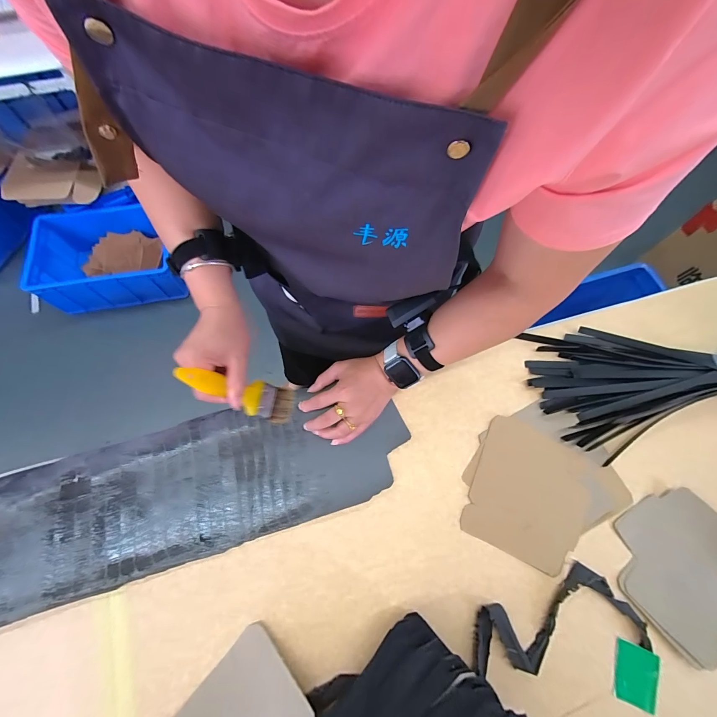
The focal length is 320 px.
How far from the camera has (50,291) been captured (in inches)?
45.55

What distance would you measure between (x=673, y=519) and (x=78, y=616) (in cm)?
77.1

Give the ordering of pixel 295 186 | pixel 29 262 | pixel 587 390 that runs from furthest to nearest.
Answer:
pixel 29 262 → pixel 587 390 → pixel 295 186

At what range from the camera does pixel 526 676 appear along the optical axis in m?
0.373

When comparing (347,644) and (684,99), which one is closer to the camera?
(684,99)

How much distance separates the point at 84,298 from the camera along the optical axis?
1.225m

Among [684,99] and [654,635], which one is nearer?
[684,99]

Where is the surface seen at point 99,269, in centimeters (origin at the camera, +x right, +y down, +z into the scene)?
(-103.3, -35.5, 126.3)

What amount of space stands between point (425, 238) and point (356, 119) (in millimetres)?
83

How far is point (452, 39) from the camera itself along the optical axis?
148 millimetres

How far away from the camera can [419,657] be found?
0.997 feet

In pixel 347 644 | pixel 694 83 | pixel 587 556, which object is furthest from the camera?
pixel 587 556

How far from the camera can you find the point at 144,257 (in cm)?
128.5

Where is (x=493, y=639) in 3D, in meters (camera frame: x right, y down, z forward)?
(0.164, 0.339, 0.383)

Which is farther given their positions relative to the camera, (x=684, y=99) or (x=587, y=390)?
(x=587, y=390)

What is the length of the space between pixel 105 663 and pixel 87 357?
168.1 cm

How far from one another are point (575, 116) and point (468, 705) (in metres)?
0.403

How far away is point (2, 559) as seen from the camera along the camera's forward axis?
1.287 ft

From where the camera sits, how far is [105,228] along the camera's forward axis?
4.214ft

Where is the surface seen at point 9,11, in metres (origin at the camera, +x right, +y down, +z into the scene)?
(-0.867, -0.861, 0.786)

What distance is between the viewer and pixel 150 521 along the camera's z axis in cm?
41.2

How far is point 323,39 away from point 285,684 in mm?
555

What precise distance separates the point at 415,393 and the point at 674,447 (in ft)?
1.329
